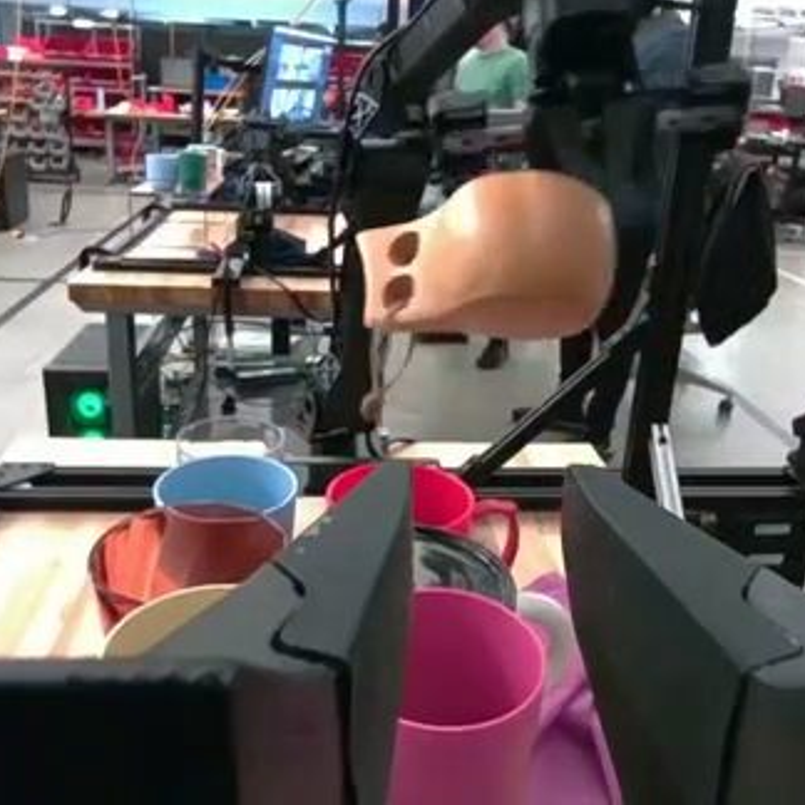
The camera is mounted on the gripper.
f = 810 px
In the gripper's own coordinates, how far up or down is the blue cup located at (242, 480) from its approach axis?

Down 16.7 cm.

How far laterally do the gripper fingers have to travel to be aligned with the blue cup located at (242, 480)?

Left 11.9 cm.

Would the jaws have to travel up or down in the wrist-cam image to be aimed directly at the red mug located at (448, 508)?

Down.

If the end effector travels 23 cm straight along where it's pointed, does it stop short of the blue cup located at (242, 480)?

Yes.

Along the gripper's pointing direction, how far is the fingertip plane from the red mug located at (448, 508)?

33.2 cm.

